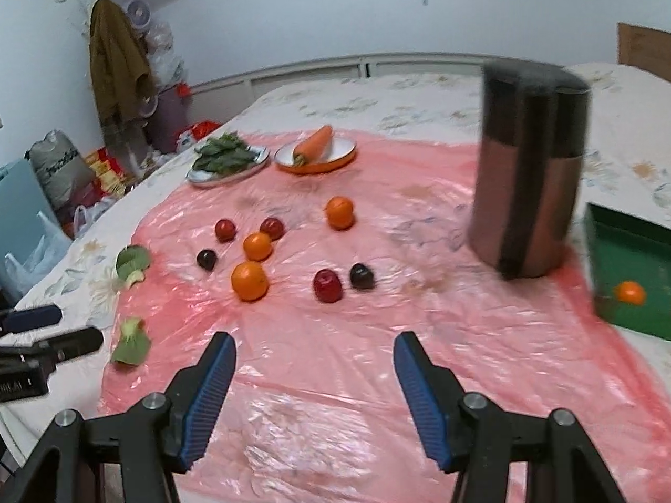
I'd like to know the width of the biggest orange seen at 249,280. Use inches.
1.6
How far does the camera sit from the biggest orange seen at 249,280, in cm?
35.8
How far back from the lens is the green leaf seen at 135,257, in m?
0.453
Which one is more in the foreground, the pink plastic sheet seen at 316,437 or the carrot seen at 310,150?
pink plastic sheet
